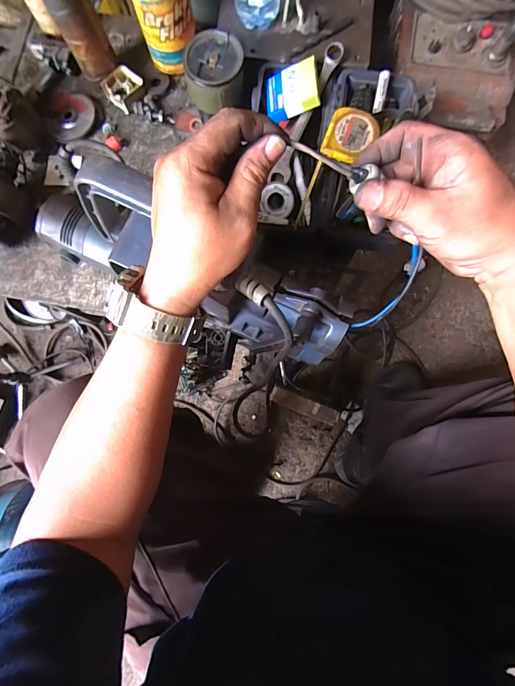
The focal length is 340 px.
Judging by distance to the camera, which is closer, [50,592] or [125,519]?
[50,592]

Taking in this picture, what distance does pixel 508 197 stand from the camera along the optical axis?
22.0 cm

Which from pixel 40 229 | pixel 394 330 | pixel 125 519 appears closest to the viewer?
pixel 125 519

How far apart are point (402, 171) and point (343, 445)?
25.54 inches

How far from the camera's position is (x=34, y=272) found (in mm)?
552

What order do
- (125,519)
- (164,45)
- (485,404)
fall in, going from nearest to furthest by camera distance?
(125,519) → (485,404) → (164,45)

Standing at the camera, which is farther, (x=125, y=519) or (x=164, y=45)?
(x=164, y=45)

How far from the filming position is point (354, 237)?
509 mm

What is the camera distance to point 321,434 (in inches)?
31.23

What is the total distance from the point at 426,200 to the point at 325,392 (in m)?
0.576

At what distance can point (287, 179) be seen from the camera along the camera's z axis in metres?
0.515

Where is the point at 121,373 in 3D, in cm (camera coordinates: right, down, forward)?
(-10.4, 2.3, 25.9)

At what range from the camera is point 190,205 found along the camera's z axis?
0.218 metres

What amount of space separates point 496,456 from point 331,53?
23.03 inches

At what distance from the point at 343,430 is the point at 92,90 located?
0.838 meters

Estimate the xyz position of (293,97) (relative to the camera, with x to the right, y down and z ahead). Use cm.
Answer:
(5.4, -36.2, 49.9)

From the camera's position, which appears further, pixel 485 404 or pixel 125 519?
pixel 485 404

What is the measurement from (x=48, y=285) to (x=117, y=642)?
493mm

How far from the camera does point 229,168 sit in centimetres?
23.3

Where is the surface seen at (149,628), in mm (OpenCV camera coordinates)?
(-110, 291, 346)

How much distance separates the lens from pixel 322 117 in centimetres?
50.5

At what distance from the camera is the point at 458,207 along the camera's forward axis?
0.225m

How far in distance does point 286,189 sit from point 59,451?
0.441 meters
